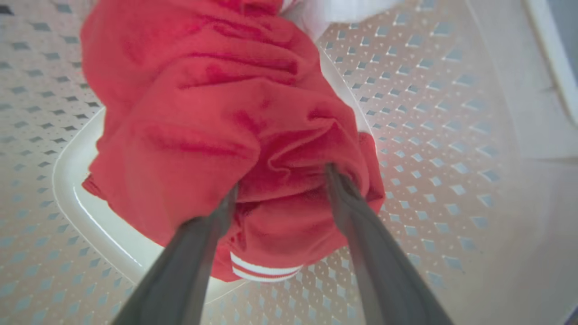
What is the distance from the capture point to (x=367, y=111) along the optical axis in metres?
0.198

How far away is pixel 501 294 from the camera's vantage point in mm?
98

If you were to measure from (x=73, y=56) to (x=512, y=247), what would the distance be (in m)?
0.248

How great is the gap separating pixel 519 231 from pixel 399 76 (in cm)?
10.8

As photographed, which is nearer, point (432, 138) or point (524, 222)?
point (524, 222)

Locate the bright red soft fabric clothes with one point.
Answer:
[194, 112]

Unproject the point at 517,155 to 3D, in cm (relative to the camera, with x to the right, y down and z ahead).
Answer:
(11.1, -0.1, 10.3)

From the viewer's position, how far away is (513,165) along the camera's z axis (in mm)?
106

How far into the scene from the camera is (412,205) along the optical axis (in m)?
0.160

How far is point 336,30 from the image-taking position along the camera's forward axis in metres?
0.170

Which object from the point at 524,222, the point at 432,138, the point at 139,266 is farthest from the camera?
the point at 139,266

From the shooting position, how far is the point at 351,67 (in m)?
0.182

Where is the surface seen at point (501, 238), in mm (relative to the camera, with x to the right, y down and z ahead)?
(109, 42, 109)

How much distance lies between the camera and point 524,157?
0.100m

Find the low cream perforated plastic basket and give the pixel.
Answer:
[429,112]

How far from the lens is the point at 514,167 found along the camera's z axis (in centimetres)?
10.6

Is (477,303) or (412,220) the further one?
(412,220)

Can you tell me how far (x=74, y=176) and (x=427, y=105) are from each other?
274mm

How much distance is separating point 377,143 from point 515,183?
0.351 feet
